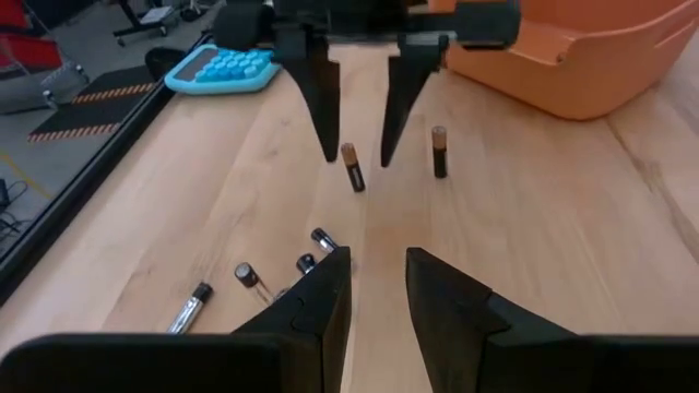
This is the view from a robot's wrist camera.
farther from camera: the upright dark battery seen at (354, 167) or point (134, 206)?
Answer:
point (134, 206)
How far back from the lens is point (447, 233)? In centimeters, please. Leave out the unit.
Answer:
24.0
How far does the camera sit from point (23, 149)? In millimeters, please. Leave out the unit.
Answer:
2525
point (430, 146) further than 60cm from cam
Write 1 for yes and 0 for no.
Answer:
0
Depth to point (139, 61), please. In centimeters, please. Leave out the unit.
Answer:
326.5
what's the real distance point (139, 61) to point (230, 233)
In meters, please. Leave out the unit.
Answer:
3.763
